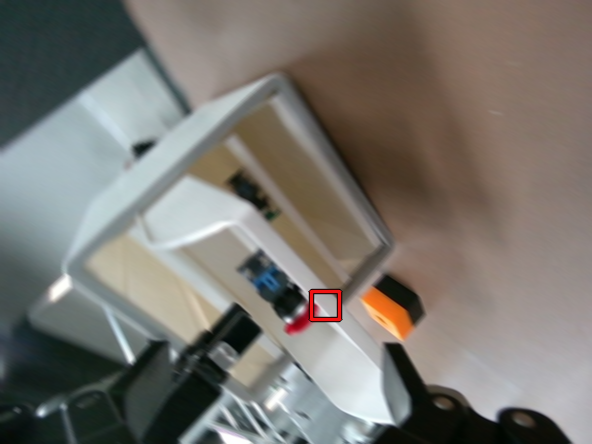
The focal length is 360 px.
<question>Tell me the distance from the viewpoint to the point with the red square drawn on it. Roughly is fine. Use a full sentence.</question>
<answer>The estimated depth of the point with the red square drawn on it from the camera is 26 cm.</answer>
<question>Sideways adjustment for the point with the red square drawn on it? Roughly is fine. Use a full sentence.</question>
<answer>The left/right gap between the gripper fingers and the point with the red square drawn on it measures 3 cm to the right.</answer>
